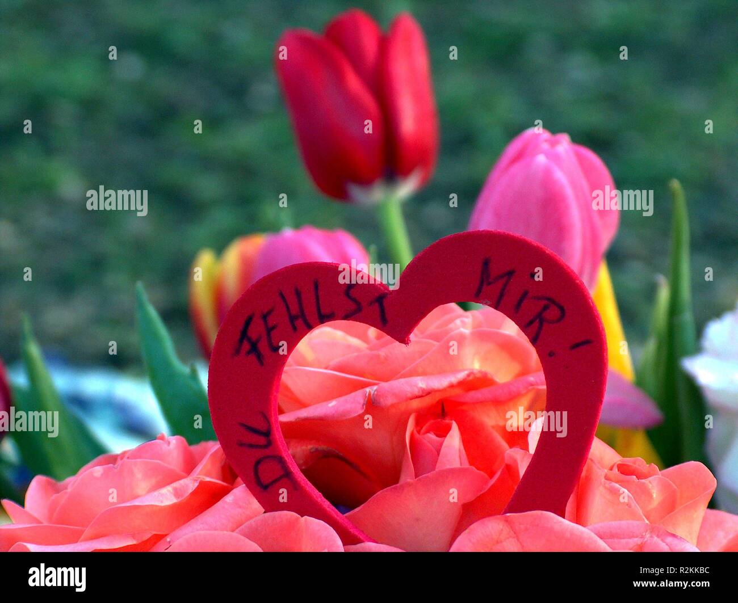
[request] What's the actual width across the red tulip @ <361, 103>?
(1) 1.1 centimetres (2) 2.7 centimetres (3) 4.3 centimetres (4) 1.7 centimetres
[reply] (3)
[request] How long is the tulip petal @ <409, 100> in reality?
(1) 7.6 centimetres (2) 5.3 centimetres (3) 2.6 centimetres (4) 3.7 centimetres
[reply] (2)
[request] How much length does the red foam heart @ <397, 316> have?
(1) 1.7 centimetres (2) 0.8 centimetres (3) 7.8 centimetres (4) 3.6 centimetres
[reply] (3)
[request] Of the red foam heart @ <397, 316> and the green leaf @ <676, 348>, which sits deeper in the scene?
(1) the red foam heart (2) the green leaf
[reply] (2)
